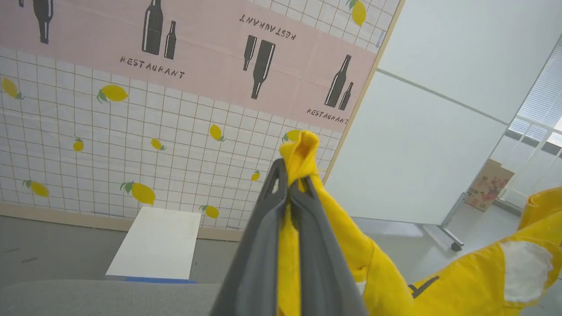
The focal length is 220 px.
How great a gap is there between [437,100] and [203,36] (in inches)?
43.48

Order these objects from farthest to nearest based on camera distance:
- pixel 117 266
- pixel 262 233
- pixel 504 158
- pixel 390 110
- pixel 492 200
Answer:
1. pixel 504 158
2. pixel 492 200
3. pixel 390 110
4. pixel 117 266
5. pixel 262 233

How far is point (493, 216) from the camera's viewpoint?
2.232 metres

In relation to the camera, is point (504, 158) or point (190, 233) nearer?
point (190, 233)

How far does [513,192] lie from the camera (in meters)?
2.439

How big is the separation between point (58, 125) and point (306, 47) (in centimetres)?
81.6

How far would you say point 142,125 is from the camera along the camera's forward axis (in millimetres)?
686

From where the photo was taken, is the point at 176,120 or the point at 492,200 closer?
the point at 176,120

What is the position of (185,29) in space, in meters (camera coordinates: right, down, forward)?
(-0.269, -0.363, 0.589)

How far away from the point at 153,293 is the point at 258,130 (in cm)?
53.8

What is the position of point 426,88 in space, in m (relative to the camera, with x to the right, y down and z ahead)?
(0.695, -0.335, 1.014)

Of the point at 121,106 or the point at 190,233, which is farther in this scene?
the point at 190,233

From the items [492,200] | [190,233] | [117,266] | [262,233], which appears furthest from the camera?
[492,200]

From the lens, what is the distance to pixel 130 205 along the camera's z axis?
0.816m

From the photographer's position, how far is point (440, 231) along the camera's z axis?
1613 mm

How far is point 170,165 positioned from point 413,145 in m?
1.173

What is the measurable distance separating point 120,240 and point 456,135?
1.705 meters

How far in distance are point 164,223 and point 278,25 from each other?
0.783m

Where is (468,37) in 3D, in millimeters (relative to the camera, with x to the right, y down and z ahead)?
(854, -550, 934)

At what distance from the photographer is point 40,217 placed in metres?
0.773

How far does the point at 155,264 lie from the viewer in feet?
2.127

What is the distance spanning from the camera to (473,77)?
1040 mm

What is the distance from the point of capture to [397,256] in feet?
4.136
